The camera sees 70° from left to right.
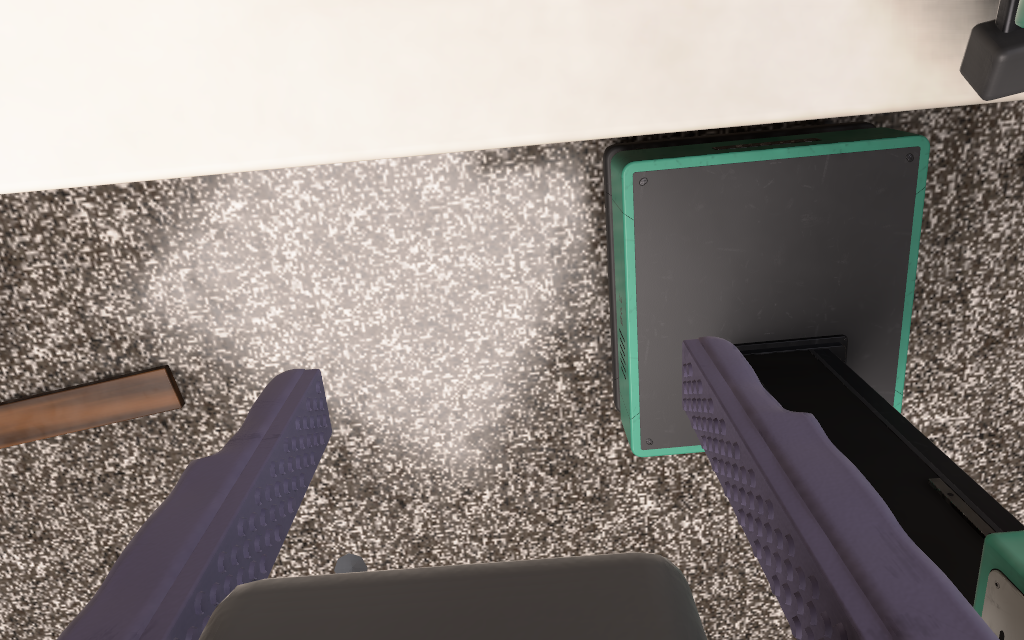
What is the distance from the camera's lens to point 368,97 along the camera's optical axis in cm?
45.3

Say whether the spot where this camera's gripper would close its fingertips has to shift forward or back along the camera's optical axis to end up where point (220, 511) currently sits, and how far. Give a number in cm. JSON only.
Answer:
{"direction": "back", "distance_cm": 5.3}

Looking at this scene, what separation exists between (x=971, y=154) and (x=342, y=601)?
139.2 cm

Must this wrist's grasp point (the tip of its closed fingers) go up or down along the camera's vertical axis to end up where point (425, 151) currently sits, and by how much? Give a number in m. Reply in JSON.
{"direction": "up", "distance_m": 0.122}

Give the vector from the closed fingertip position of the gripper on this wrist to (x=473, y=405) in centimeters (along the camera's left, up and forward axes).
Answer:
(6.7, -13.8, 115.3)

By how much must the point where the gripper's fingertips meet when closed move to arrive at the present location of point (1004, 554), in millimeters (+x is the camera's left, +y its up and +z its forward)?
(-238, -97, 184)

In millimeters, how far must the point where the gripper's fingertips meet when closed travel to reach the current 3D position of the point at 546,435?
1196

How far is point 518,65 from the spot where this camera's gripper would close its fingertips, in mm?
328

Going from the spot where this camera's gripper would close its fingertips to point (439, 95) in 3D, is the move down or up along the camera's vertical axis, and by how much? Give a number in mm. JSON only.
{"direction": "up", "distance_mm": 154}

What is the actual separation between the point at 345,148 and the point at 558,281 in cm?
80.2

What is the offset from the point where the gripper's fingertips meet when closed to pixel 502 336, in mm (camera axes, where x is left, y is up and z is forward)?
(15, -13, 1107)

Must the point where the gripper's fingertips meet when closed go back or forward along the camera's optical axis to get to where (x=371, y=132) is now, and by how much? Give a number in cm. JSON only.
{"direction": "forward", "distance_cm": 29.2}

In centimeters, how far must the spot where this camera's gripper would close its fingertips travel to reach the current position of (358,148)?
33.4

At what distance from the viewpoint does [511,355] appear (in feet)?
4.227

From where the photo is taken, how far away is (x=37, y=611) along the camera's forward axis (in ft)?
4.783

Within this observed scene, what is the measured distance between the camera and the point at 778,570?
0.107 metres

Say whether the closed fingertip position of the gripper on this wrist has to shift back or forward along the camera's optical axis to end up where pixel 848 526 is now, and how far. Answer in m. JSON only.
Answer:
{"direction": "back", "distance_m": 0.070}

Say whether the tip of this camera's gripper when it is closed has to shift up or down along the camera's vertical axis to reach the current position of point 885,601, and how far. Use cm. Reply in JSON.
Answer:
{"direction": "down", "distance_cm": 1.7}

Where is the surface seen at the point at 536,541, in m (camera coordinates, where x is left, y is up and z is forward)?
(-0.048, -0.430, 1.427)

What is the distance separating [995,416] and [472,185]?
104.5 cm
